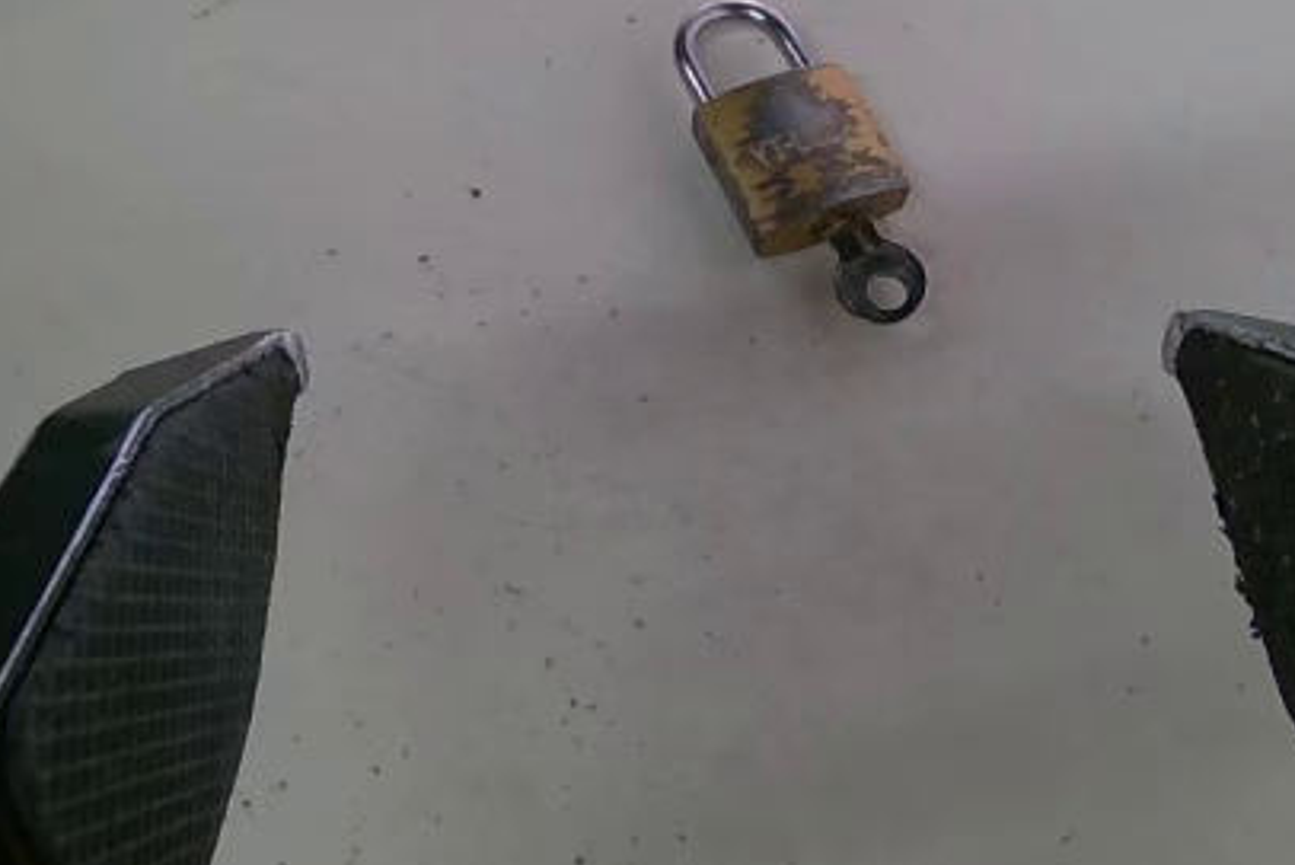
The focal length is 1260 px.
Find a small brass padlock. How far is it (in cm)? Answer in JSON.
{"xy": [792, 142], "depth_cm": 16.6}
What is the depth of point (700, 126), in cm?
17.4
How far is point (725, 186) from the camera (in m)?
0.170
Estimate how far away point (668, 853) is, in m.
0.136
